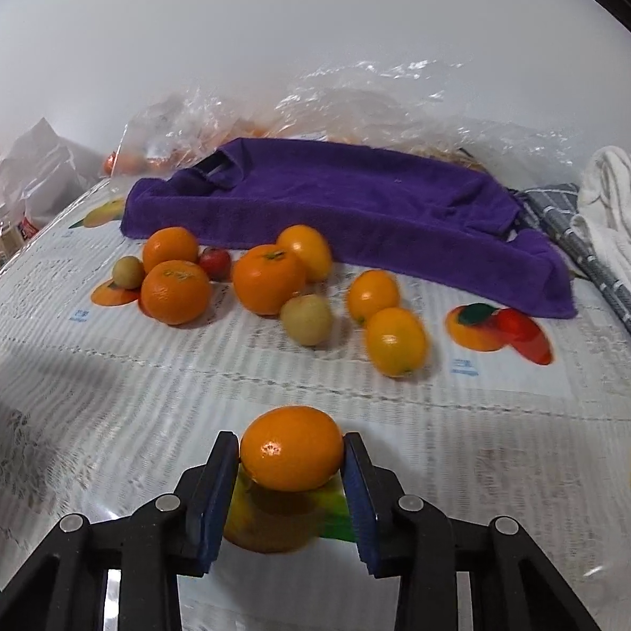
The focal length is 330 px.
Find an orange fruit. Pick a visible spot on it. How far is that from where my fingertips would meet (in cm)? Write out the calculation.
Where the fingertips would meet: pixel (292, 448), depth ≈ 12.9 cm
Orange fruit: pixel (292, 450), depth ≈ 9.9 cm
Forward = object depth - fingertip depth = 9.9 - 12.9 = -3.0 cm
Right of the fingertips ≈ 0.0 cm
Down from the fingertips ≈ -0.8 cm
Total distance = sqrt(forward^2 + right^2 + down^2) = sqrt((-3.0)^2 + 0.0^2 + (-0.8)^2) = 3.1 cm
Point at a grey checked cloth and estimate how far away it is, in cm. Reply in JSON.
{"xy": [549, 210], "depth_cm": 26.2}
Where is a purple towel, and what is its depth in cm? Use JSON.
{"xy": [322, 179], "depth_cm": 32.2}
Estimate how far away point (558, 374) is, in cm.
15.7
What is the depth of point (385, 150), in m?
0.318
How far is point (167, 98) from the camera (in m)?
0.337
